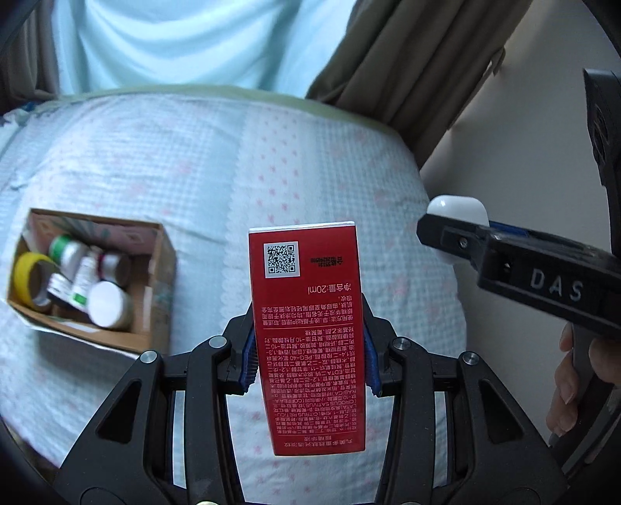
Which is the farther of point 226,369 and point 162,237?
point 162,237

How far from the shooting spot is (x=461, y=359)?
63mm

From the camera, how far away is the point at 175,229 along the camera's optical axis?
35.7 centimetres

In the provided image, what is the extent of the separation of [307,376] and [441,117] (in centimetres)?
84.9

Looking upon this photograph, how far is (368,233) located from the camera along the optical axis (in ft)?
1.537

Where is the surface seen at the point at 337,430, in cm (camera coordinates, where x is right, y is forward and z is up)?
(1.1, 7.3, -7.6)

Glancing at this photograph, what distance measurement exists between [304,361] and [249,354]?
1.9 cm

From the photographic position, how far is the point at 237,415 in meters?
0.259

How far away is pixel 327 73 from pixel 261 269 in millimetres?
747

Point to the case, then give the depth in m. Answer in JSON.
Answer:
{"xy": [458, 208], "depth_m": 0.128}

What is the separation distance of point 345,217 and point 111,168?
516 millimetres

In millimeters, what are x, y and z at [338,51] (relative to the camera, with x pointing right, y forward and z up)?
(81, 528, 540)

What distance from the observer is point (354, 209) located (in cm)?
48.7

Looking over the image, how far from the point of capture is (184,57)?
0.599 meters

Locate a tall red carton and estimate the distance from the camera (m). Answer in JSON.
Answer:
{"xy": [307, 330], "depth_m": 0.079}

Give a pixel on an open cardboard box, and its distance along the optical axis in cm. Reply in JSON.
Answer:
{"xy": [155, 288], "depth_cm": 23.6}

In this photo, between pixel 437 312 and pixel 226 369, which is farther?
pixel 437 312

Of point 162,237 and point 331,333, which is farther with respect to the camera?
point 162,237

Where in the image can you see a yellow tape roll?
[25, 272]

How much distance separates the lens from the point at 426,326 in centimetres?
40.7

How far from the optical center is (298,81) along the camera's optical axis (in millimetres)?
779
